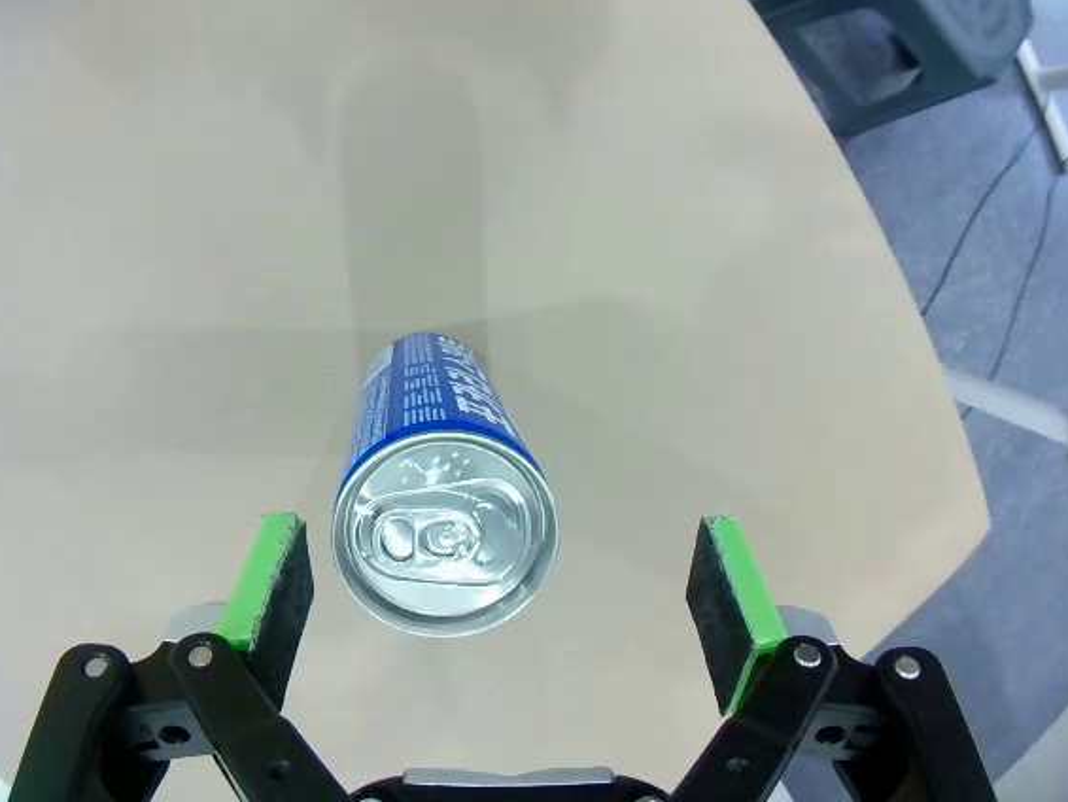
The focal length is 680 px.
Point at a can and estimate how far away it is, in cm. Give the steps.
Location: (447, 517)
Opposite edges: (333, 548), (521, 439)
Apparent span = √((521 − 333)² + (548 − 439)²) = 217 px
Actual span ≈ 5.1 cm
Depth = focal length × actual span ÷ apparent span = 680 × 5.1 ÷ 217 = 16.0 cm
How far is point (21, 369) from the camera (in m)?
0.25
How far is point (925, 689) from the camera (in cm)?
7.9
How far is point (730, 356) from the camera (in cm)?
29.4
